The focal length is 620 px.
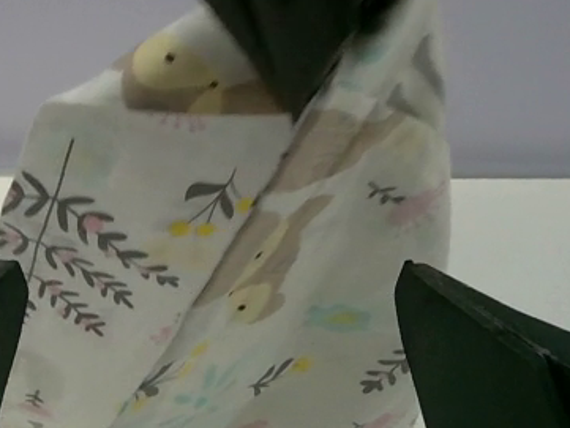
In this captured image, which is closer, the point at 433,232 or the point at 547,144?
the point at 433,232

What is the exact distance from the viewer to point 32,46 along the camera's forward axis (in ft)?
1.708

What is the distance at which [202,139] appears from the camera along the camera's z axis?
0.170m

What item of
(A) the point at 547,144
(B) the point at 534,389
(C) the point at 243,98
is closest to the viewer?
(B) the point at 534,389

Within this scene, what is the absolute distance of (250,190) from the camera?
7.02 inches

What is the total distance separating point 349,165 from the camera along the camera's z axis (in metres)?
0.184

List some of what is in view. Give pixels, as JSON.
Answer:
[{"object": "hanging cloth", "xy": [226, 272]}]

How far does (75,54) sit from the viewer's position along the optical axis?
0.535m

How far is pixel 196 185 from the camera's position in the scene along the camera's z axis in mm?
177

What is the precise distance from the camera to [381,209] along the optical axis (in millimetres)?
209

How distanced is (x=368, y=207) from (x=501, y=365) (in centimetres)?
11.2

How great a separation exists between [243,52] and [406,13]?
0.129 feet

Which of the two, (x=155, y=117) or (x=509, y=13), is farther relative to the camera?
(x=509, y=13)

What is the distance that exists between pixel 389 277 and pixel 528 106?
1.712 feet

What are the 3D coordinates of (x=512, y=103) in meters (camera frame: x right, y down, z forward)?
(0.237, -0.117, 0.682)

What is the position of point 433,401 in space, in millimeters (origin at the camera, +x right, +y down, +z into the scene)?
(29, 37, 129)

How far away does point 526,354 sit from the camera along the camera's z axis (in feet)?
0.303

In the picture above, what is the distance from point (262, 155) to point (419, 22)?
0.053 metres
